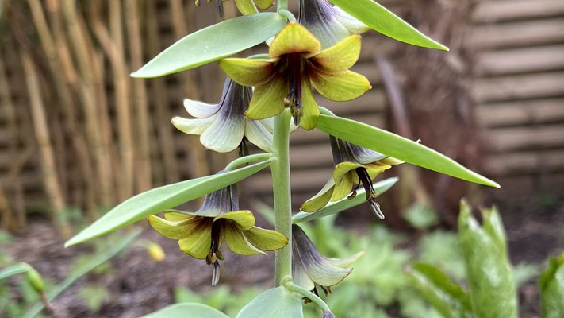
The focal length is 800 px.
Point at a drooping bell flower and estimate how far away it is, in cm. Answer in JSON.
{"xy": [298, 75], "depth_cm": 19.8}
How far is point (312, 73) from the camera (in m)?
0.20
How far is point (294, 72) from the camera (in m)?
0.20
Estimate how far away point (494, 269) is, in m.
0.31
